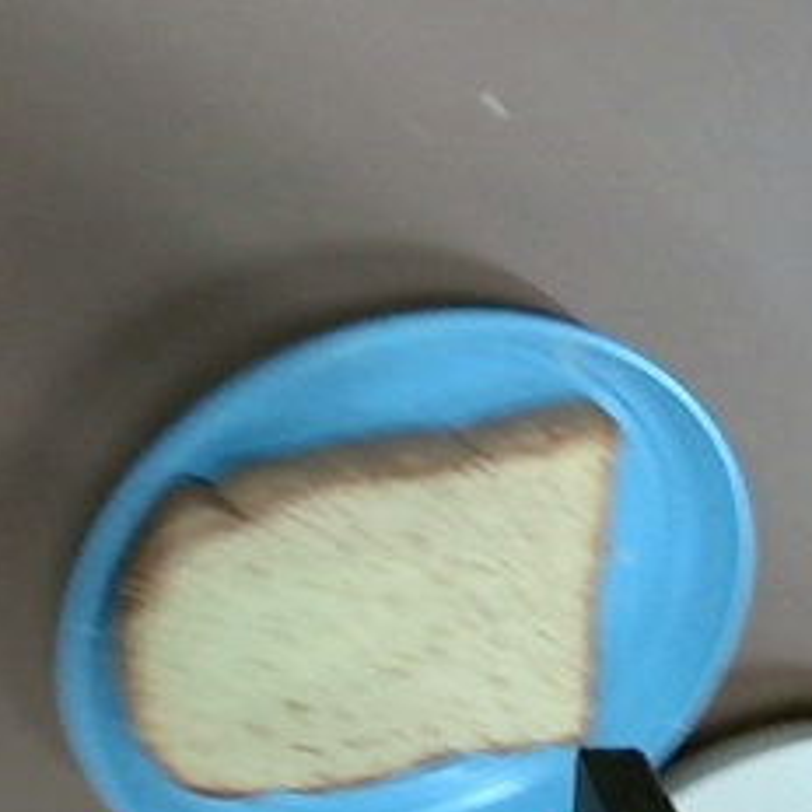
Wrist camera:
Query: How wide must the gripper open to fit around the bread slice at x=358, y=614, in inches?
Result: 5 in.
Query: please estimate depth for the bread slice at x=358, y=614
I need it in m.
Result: 0.37 m.
